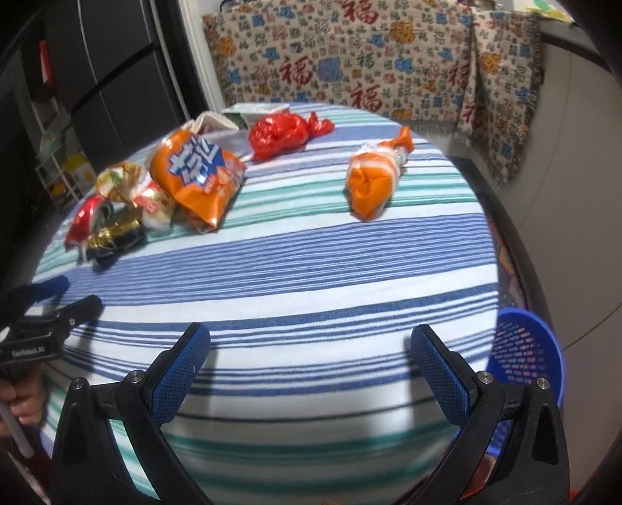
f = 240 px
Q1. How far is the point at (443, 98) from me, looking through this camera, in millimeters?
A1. ~616 mm

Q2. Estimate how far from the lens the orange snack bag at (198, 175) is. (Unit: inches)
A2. ~6.2 in

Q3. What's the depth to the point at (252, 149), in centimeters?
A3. ~24.7 cm

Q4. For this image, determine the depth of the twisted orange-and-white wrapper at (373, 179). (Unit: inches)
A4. ~6.1 in

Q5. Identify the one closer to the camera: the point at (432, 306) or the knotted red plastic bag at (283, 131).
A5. the point at (432, 306)

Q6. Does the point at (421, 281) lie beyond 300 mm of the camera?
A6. no

